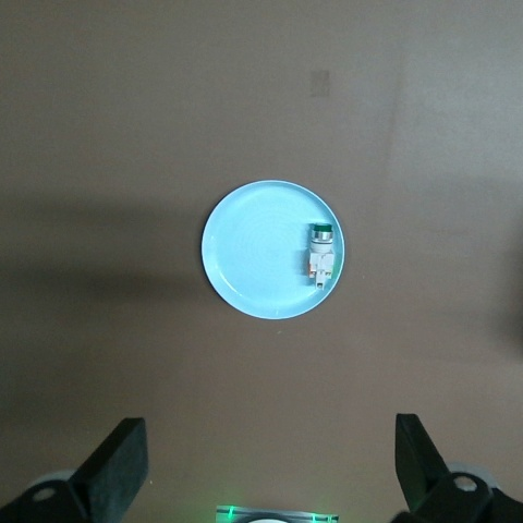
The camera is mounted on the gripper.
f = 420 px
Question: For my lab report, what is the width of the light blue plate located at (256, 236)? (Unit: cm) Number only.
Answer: 18.5

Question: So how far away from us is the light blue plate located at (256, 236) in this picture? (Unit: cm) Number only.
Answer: 55.9

